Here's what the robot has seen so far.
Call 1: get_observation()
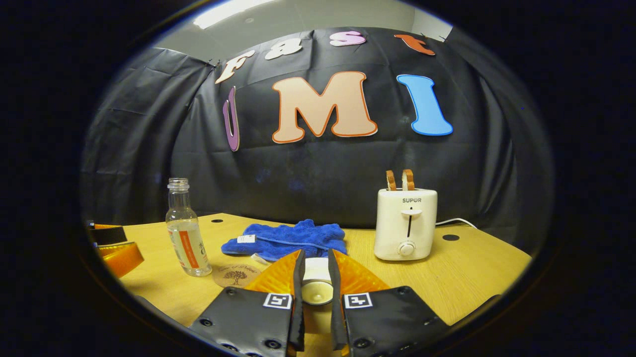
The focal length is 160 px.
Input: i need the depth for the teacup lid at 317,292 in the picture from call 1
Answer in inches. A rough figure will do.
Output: Somewhere near 4 inches.
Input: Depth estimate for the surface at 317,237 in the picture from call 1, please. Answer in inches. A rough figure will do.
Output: The surface at 317,237 in the picture from call 1 sits about 13 inches away.
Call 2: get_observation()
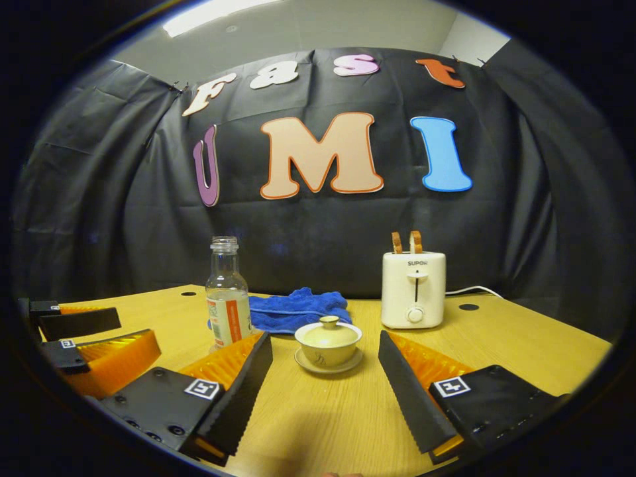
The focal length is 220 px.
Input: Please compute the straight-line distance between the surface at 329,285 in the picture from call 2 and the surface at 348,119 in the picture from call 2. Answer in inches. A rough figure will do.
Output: About 24 inches apart.
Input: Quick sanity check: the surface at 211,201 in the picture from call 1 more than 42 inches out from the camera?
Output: No.
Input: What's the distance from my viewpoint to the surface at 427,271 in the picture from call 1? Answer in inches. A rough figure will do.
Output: 8 inches or so.
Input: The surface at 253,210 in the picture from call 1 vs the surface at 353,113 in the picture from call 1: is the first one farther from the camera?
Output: Yes.
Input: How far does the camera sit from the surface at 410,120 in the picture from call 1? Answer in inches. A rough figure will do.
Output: About 17 inches from the camera.
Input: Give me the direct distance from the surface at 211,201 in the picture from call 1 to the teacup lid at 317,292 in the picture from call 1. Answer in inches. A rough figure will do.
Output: I'd say 34 inches.
